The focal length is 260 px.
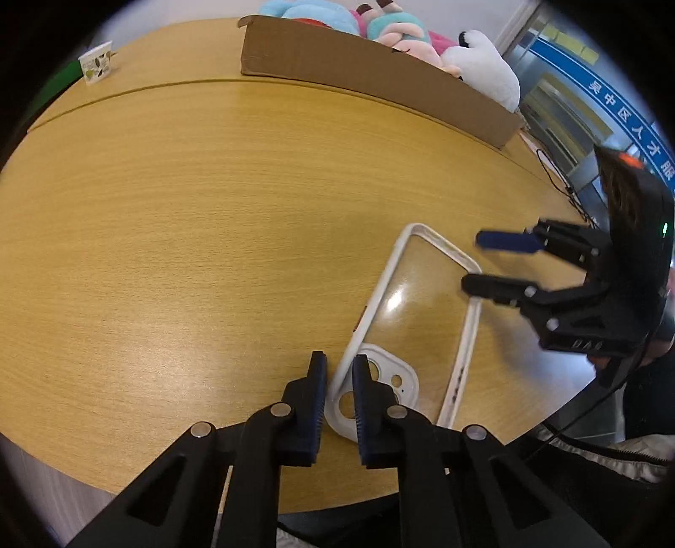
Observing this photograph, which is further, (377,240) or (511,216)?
(511,216)

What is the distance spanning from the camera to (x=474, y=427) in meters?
0.067

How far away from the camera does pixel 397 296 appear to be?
176 mm

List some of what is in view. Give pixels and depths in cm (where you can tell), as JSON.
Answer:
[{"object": "cardboard box", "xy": [371, 76], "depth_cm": 26.2}, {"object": "wooden table", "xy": [190, 252], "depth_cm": 15.0}, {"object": "clear phone case", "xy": [422, 320]}]

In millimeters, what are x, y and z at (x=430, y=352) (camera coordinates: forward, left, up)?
(166, -63, -42)

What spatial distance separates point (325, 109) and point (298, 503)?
14.43 inches

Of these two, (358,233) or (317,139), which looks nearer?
(358,233)

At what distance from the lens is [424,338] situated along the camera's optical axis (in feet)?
0.555

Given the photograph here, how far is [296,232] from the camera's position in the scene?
176 millimetres

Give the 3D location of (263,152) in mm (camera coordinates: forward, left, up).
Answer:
(200, 66, 123)

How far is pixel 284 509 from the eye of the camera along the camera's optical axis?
10.5 cm

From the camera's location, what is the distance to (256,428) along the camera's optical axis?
6.8 centimetres

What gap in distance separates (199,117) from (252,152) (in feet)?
0.320

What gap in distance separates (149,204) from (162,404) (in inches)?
5.74

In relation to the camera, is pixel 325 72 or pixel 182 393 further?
pixel 325 72

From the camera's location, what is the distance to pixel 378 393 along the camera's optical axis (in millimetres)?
93

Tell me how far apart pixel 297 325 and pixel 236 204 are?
0.326 feet

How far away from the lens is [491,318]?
196 millimetres
